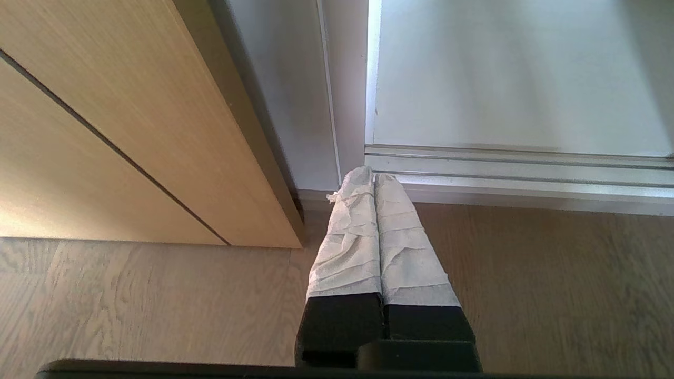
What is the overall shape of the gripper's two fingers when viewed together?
A tapered wedge
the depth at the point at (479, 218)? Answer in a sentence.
The camera depth at the point at (479, 218) is 778 mm.
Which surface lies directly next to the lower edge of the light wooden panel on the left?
The brown wood-grain floor lies directly next to the lower edge of the panel.
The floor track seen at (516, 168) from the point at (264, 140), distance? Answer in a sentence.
Going straight from the floor track seen at (516, 168) to the point at (264, 140) covers 569 mm.
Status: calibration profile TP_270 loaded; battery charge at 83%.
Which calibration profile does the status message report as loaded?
The status message reports that calibration profile TP_270 is loaded.
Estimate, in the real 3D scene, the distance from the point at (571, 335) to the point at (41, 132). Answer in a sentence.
Measured in 3D, the distance from the point at (571, 335) to the point at (41, 132) is 892 mm.
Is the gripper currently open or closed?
The gripper is closed.
